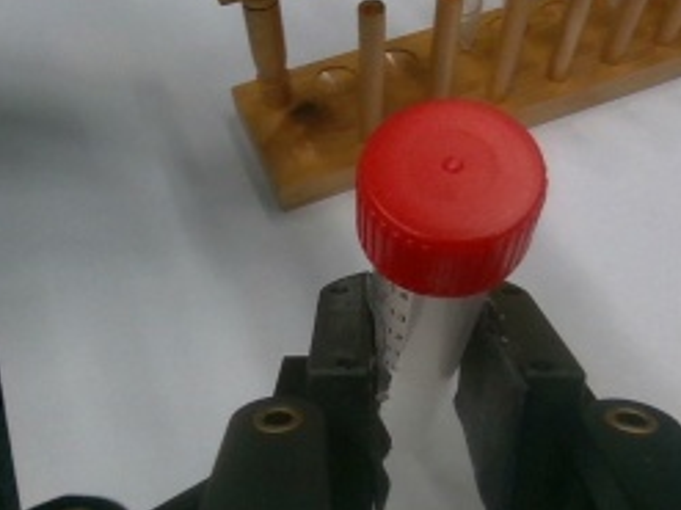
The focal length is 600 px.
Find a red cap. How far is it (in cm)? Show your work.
Location: (453, 180)
Edges: (450, 100), (450, 296)
Span in the image = 296 − 100 = 196 px
Real span ≈ 1.8 cm
Depth = focal length × real span ÷ span in the image = 600 × 1.8 ÷ 196 = 5.5 cm
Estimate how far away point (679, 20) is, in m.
0.267
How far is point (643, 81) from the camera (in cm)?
27.7
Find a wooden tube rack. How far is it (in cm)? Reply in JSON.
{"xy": [307, 130], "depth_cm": 25.5}
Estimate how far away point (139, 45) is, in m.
0.313
